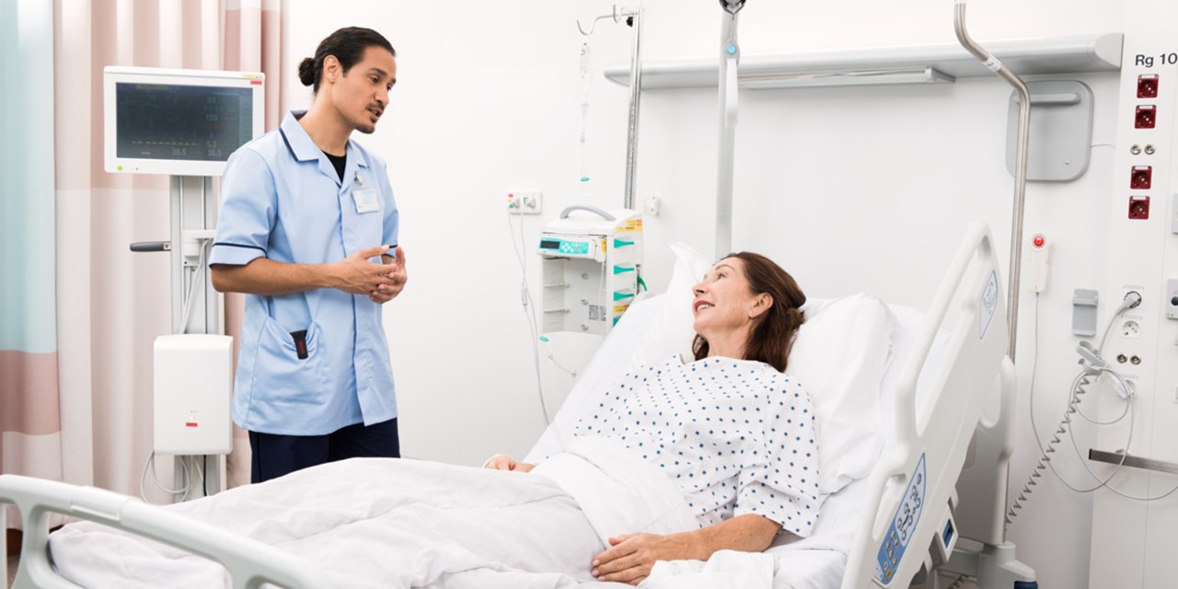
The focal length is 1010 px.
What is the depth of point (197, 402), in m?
2.512
